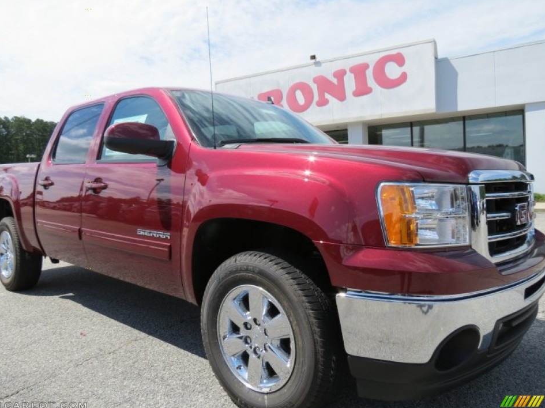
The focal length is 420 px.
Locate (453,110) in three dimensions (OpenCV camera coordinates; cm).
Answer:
(620, -322, 1453)

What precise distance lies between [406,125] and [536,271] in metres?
15.5

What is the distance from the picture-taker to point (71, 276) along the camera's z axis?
5536 millimetres

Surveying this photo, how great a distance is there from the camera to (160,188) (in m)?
2.69

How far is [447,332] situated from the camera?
5.56 feet

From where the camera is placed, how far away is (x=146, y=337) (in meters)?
3.29

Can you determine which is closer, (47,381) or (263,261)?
(263,261)

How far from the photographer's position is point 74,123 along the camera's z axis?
403 cm

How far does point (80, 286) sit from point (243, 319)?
3.51 metres

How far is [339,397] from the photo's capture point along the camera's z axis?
2365mm

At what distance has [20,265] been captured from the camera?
4528 mm

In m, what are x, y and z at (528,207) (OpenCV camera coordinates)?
(1.41, 0.02, 2.35)

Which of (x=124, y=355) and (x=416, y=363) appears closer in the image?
(x=416, y=363)

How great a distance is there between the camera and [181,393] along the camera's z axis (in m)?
2.42

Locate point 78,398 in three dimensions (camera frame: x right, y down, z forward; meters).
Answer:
(-1.11, 1.11, 2.39)

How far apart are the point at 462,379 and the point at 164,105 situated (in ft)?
7.89

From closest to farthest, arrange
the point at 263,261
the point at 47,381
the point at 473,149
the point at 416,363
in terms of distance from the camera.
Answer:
the point at 416,363
the point at 263,261
the point at 47,381
the point at 473,149

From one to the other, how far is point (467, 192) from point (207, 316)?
57.8 inches

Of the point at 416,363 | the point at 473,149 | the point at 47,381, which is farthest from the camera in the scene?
the point at 473,149

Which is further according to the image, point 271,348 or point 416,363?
point 271,348

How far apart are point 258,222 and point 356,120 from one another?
14.2 m

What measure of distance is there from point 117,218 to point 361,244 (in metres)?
1.90

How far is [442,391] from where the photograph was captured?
181 cm
